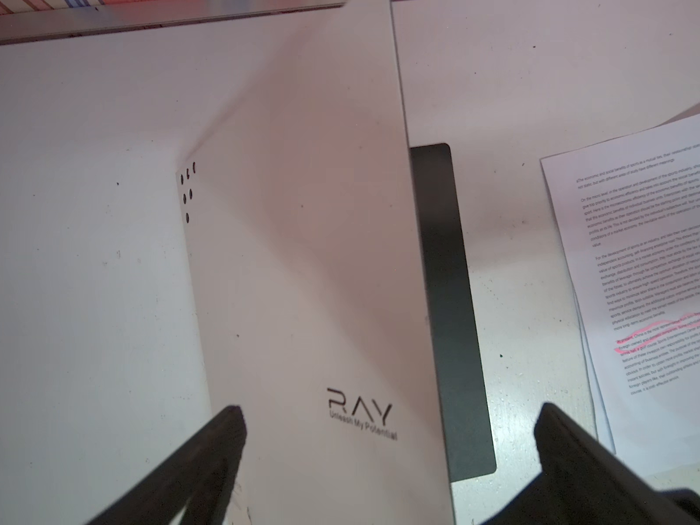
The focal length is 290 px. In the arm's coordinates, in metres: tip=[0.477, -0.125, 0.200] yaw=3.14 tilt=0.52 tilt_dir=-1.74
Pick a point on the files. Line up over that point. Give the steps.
Files: at (662, 281)
Where the gripper would land: (362, 326)
Offset right in the picture ≈ 0.314 m
Offset up in the picture ≈ 0.037 m
Picture right, in the arm's axes = (cos(yaw), sin(yaw)) = (cos(3.14), sin(3.14)) = (-1.000, 0.002)
Picture up, in the arm's axes = (-sin(yaw), cos(yaw)) = (-0.002, -1.000)
Move = offset right × picture right + offset up × picture up = 0.314 × (-1.000, 0.002) + 0.037 × (-0.002, -1.000) = (-0.314, -0.036) m
New position = tip + move = (0.477, -0.125) + (-0.314, -0.036) = (0.163, -0.161) m
Length of the move = √((-0.314)² + (-0.036)²) = 0.316 m
Lined up already (within 0.02 m)? 0.316 ≥ 0.02, so no
